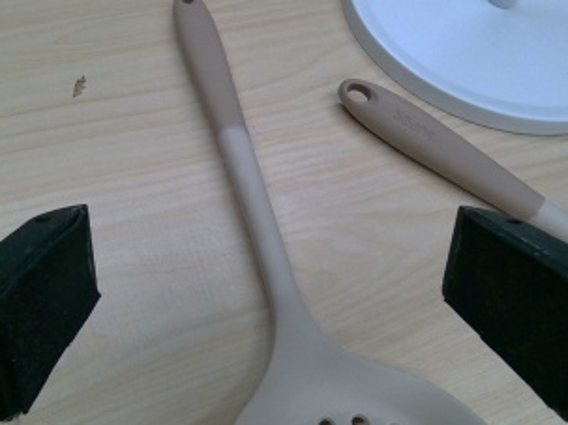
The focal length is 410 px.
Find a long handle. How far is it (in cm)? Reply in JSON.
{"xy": [405, 126], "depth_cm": 21.6}
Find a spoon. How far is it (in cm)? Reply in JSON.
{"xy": [334, 401], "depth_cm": 16.3}
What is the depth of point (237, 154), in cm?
20.0
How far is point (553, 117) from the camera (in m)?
0.232
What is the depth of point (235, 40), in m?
0.255
